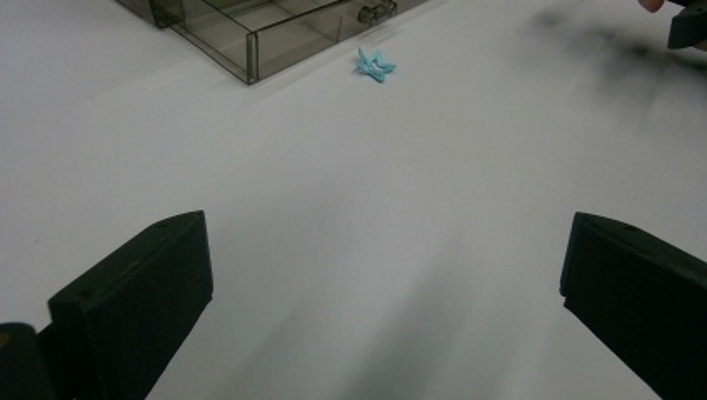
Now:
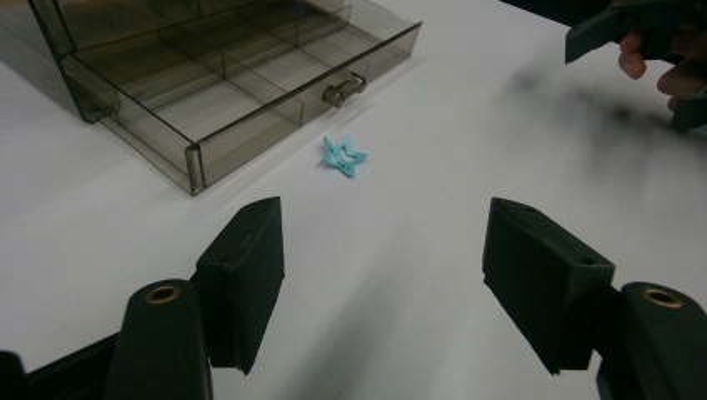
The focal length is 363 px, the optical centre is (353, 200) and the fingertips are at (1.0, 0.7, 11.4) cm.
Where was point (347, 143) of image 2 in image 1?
[378, 57]
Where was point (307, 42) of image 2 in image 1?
out of view
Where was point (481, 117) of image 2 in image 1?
[501, 47]
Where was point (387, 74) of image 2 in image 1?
[416, 8]
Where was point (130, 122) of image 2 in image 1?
[195, 29]
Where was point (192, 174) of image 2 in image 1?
[250, 63]
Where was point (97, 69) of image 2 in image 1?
out of view
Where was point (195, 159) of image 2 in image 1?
[254, 47]
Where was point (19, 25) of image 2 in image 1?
out of view
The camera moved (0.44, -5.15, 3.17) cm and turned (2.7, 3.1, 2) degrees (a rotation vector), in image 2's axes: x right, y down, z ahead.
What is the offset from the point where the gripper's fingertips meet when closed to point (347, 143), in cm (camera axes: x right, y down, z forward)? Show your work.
Same point in image 1: (378, 57)
Lens distortion: small
Corrected for the turn = (378, 57) rotated by (-2.7, -3.1, -2) degrees = (353, 76)
Shift in y = 76 − 143 = -67 px
Pixels from centre = 76 − 200 = -124 px
Depth = (focal length × move down − pixels from centre × move ahead) ÷ shift = (363 × (-5.15) − (-124) × 3.17) ÷ (-67) = (-1869.45 − (-393.08)) ÷ (-67) = -1476.37 ÷ (-67) = 22.0 cm
Right of the camera = (x − centre x) × depth ÷ focal length = (347 − 353) × 22.0 ÷ 363 = -0.4 cm
Down from the camera = (y − centre y) × depth ÷ focal length = (143 − 200) × 22.0 ÷ 363 = -3.5 cm
From the fingertips = (right, down, depth) − fingertips = (-0.4, -3.5, 22.0) − (1.0, 0.7, 11.4) = (-1.4, -4.2, 10.6) cm
Between the fingers? no
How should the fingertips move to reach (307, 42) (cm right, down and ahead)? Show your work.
Same point in image 1: out of view, so can't triangulate
Depth by eye ≈ 29.2 cm
Right of the camera = (x − centre x) × depth ÷ focal length = (307 − 353) × 29.2 ÷ 363 = -3.7 cm
Down from the camera = (y − centre y) × depth ÷ focal length = (42 − 200) × 29.2 ÷ 363 = -12.7 cm
From the fingertips = (right, down, depth) − fingertips = (-3.7, -12.7, 29.2) − (1.0, 0.7, 11.4) = (-4.7, -13.4, 17.8) cm
Between the fingers? no
